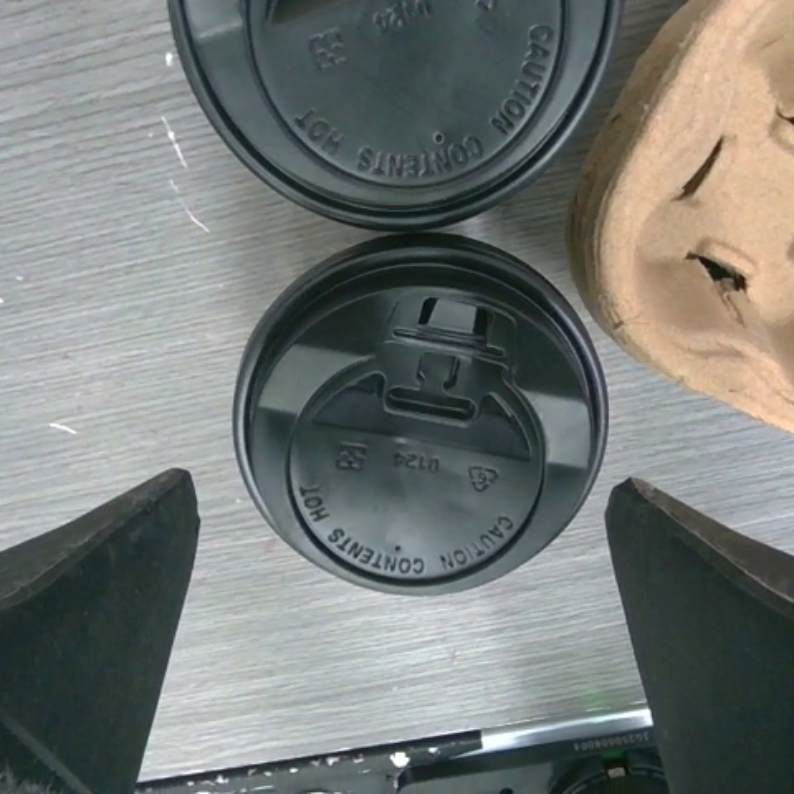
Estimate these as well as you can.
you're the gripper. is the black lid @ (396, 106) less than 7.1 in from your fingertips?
Yes
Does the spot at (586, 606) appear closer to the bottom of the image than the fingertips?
Yes
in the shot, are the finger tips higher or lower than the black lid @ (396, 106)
Lower
